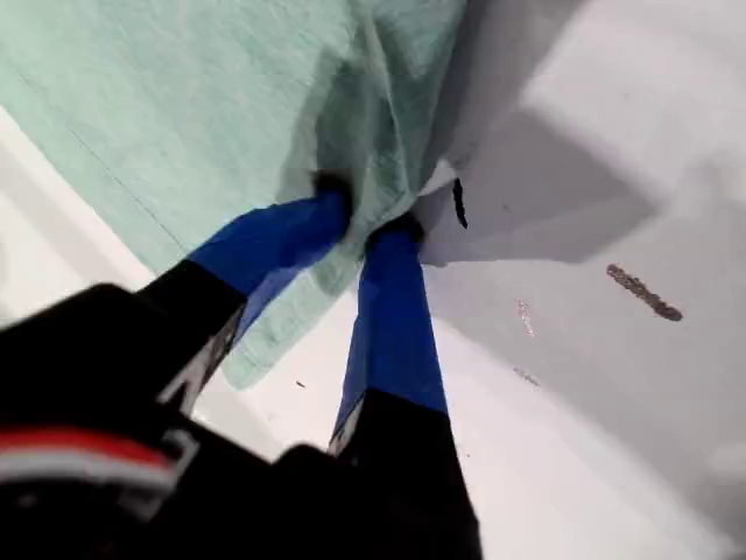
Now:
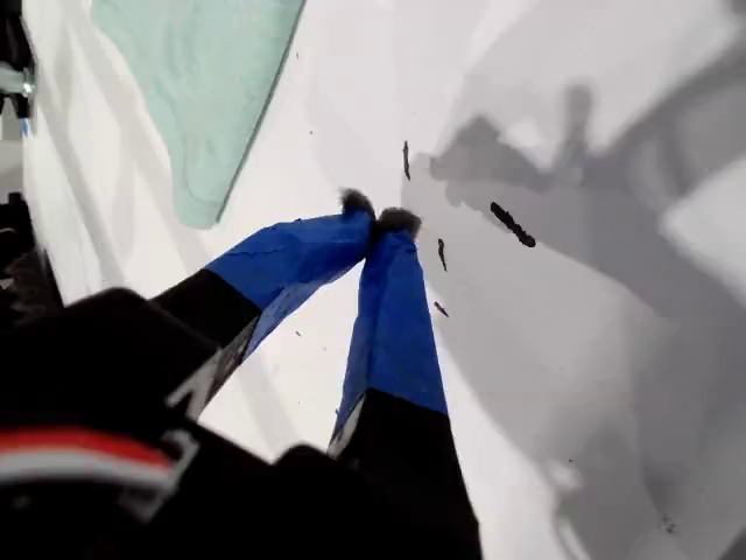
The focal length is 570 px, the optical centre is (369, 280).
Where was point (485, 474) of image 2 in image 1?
[603, 524]
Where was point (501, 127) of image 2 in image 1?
[610, 178]
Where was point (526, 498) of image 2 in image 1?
[661, 544]
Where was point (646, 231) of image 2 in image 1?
out of view
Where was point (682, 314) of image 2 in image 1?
out of view
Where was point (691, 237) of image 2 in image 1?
out of view
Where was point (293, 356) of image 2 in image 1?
[300, 409]
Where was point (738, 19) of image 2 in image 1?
out of view
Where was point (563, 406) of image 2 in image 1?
[714, 466]
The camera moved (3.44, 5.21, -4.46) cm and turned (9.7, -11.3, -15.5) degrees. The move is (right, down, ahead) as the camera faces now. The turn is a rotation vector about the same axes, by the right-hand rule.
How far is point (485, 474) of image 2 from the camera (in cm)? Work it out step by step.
In image 1: (603, 524)
Lens distortion: small
With the camera's turn undone = (603, 524) rotated by (-9.7, 11.3, 15.5) degrees = (674, 767)
Parallax in y = 767 - 474 = 293 px
Pixels from centre = 767 - 280 = 487 px
Depth = (focal length * move down - pixels from centre * move ahead) / parallax = (570 * 5.21 - 487 * (-4.46)) / 293 = (2969.7 - (-2172.02)) / 293 = 5141.72 / 293 = 17.5 cm
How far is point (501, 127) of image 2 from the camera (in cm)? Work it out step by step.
In image 1: (610, 178)
Lens distortion: small
With the camera's turn undone = (610, 178) rotated by (-9.7, 11.3, 15.5) degrees = (761, 360)
Parallax in x = 761 - 501 = 260 px
Pixels from centre = 761 - 369 = 392 px
Depth = (focal length * move right - pixels from centre * move ahead) / parallax = (570 * 3.44 - 392 * (-4.46)) / 260 = (1960.8 - (-1748.32)) / 260 = 3709.12 / 260 = 14.3 cm
